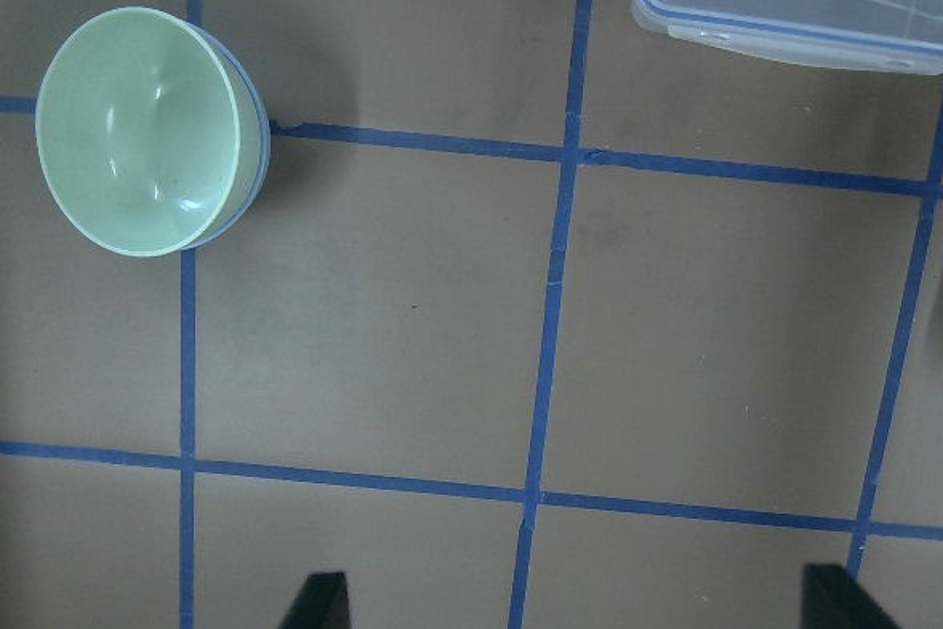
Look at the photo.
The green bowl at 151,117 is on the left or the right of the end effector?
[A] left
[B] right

A

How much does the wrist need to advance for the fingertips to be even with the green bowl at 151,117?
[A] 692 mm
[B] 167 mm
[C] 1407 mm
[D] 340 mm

D

